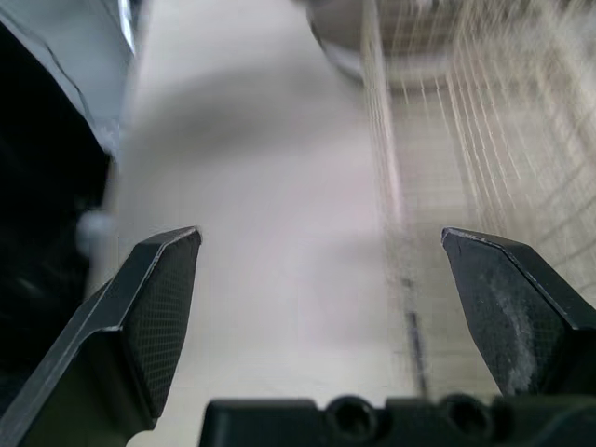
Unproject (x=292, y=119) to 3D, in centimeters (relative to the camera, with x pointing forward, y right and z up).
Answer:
(29.1, -0.3, 8.2)

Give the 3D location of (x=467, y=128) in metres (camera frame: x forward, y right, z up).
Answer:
(0.264, 0.127, 0.069)

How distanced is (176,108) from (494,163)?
260mm

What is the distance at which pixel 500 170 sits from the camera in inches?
9.61

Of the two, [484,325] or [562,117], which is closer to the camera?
[484,325]

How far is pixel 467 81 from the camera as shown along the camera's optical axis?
28.2 cm

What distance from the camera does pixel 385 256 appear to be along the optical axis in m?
0.23

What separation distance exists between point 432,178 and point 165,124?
0.22 m

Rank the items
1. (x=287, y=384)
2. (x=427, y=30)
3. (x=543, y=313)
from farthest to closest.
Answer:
(x=427, y=30), (x=287, y=384), (x=543, y=313)

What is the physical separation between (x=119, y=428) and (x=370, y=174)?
22.5 centimetres

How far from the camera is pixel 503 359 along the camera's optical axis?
7.5 centimetres

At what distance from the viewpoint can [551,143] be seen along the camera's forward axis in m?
0.25

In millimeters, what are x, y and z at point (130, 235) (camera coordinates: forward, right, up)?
(269, -124, -10)

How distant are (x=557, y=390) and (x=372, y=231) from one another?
0.588 feet

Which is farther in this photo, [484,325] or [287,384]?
[287,384]

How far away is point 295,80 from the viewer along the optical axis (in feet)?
1.01

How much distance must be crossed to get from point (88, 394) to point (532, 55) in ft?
1.15

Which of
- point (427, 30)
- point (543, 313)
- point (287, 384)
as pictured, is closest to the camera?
point (543, 313)

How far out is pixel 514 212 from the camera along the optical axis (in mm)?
229

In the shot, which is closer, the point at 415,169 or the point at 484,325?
the point at 484,325

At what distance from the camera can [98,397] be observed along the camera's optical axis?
0.06 meters

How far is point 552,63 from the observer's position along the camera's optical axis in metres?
0.27
